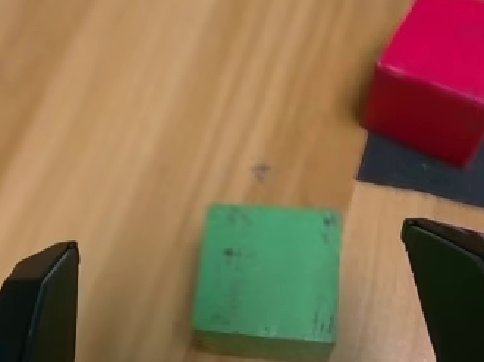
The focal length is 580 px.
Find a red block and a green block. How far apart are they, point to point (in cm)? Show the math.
Red block: at (451, 62), depth ≈ 19.0 cm
Green block: at (267, 276), depth ≈ 17.1 cm
Gap across the image ≈ 9.4 cm
Depth gap = 19.0 - 17.1 = 1.9 cm
Total distance = sqrt(gap across the image^2 + depth gap^2) = sqrt(9.4^2 + 1.9^2) = 9.6 cm
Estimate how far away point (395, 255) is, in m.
0.205
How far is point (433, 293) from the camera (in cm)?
11.3
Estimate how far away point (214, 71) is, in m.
0.253
